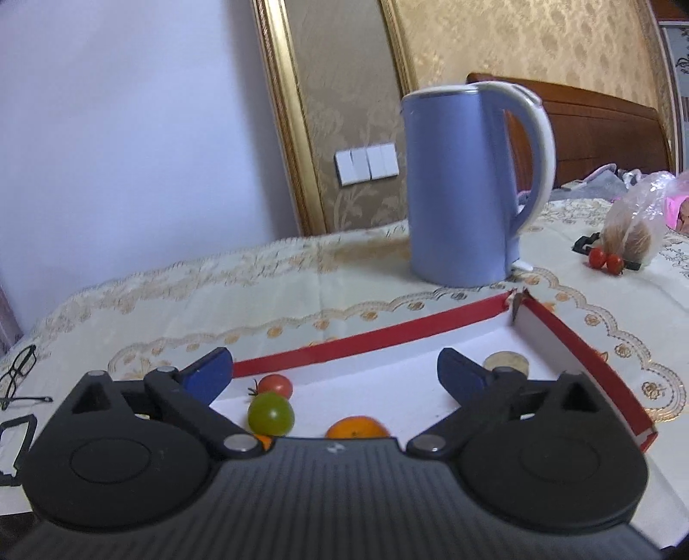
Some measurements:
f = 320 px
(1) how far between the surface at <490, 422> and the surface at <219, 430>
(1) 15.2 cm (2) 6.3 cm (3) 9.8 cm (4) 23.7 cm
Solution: (2)
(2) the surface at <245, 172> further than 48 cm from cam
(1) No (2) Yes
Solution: (2)
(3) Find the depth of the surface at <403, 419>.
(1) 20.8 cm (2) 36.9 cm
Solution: (1)
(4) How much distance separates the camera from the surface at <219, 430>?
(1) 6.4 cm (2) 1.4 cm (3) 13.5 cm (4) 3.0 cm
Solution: (1)
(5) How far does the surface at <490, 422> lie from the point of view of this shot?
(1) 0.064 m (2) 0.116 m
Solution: (1)
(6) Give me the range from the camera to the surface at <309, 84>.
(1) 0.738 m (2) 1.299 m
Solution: (1)
